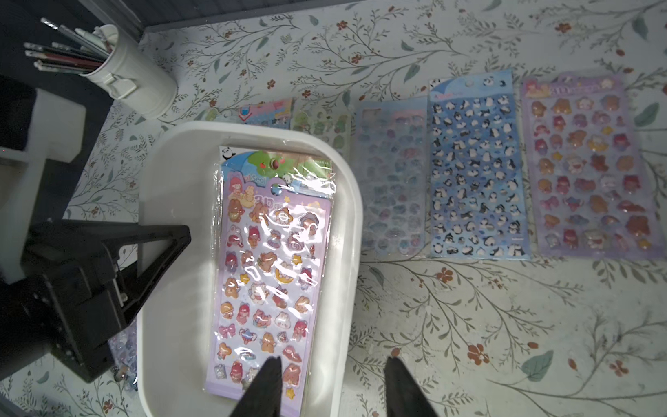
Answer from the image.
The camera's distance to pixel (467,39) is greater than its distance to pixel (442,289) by 0.084 meters.
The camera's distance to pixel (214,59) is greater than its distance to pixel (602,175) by 0.260 meters.
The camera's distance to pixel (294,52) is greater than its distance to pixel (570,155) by 0.182 meters.
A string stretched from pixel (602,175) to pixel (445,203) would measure 0.152 meters.
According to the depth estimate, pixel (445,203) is 0.320 meters from the camera.
